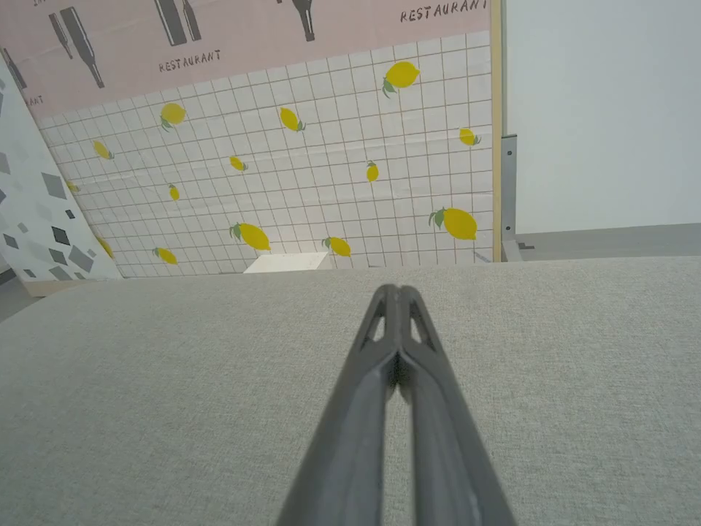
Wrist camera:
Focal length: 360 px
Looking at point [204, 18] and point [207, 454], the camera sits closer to point [207, 454].
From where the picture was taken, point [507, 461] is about 199 millimeters away.
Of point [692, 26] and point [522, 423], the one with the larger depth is point [692, 26].
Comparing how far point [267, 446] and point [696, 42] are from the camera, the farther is point [696, 42].
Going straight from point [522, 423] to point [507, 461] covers 28 millimeters.
